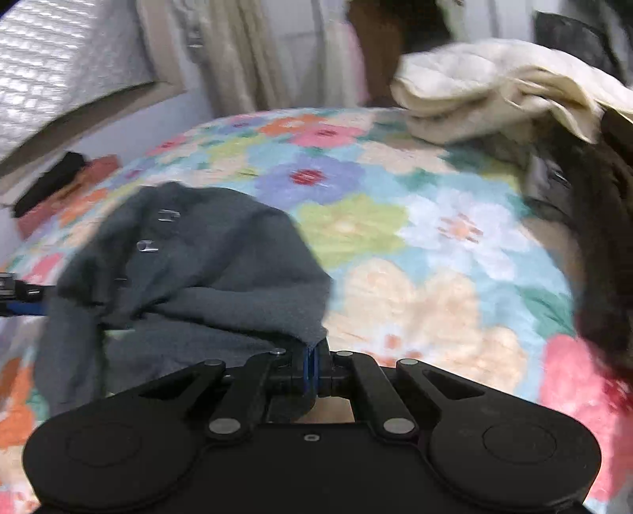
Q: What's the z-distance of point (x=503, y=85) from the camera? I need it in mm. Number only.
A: 260
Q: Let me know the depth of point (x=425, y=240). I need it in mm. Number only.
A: 252
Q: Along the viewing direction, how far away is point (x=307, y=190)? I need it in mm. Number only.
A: 356
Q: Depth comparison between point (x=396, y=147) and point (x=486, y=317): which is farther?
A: point (x=396, y=147)
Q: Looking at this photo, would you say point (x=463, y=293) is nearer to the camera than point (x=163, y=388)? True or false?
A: false
